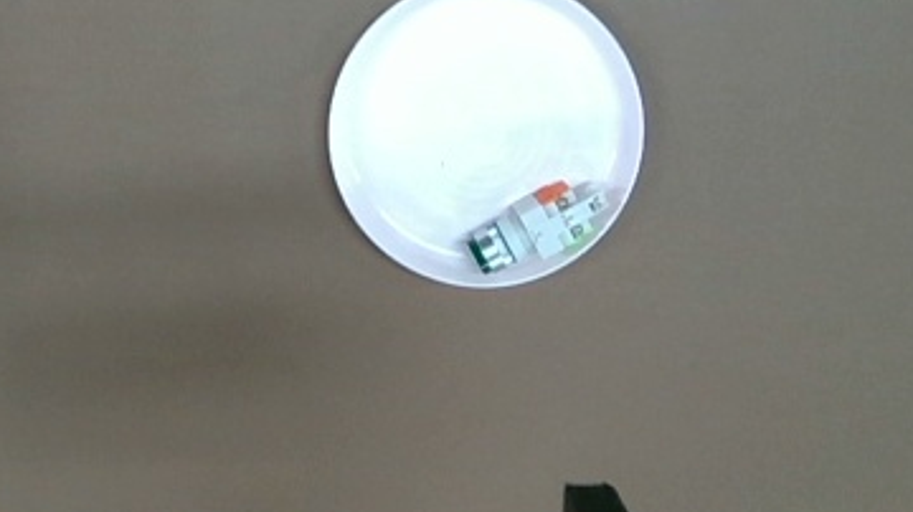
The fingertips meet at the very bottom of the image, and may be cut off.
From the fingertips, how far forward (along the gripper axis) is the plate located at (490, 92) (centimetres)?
Approximately 42.9 centimetres.
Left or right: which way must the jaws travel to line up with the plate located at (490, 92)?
Should be right.
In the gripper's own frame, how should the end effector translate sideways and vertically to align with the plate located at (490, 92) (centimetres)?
The gripper should go 10.5 centimetres to the right and 4.4 centimetres up.
